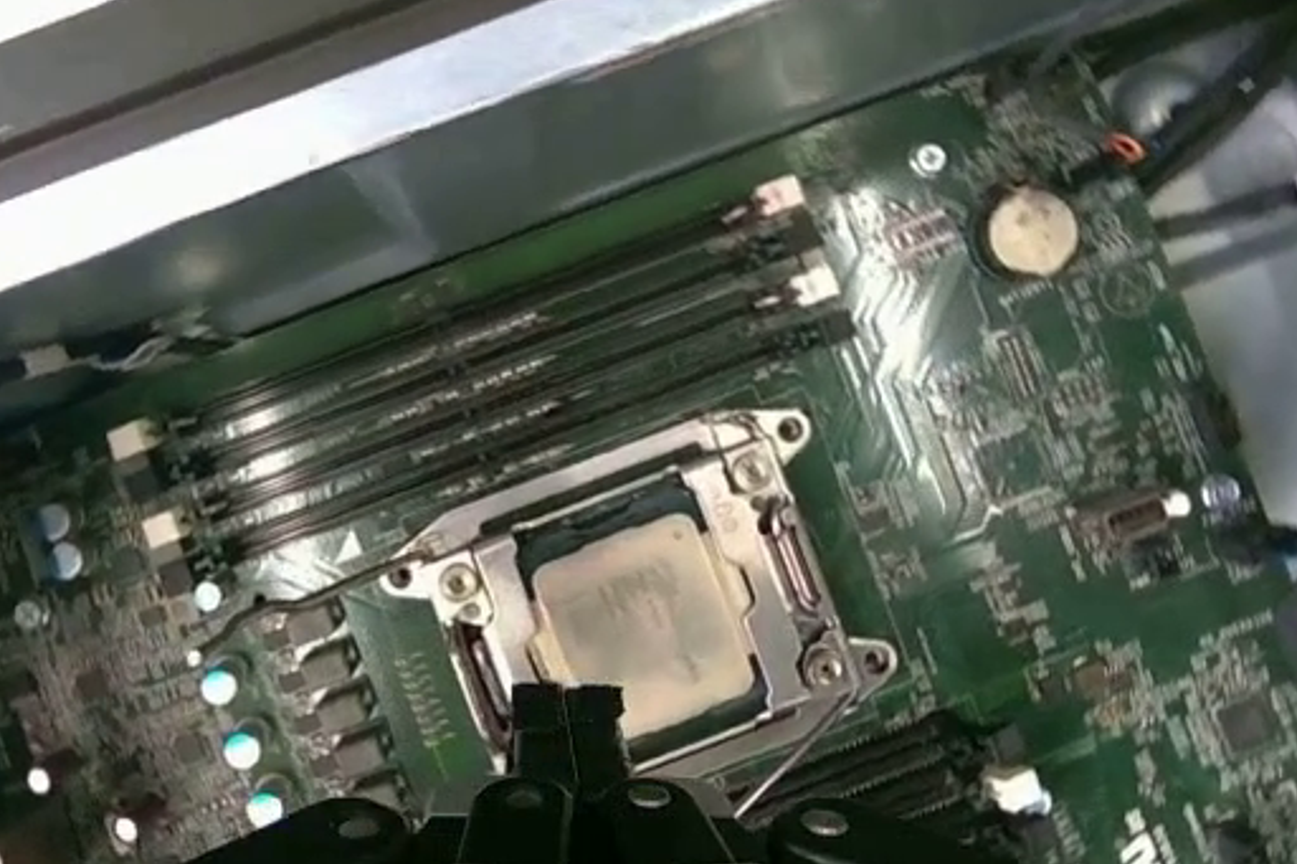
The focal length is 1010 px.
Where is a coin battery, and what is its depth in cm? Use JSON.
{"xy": [1027, 226], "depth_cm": 22.3}
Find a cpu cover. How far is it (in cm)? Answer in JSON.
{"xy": [462, 642], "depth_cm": 22.4}
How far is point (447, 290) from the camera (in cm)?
22.7
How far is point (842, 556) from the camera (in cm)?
22.7
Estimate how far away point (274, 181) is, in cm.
8.1
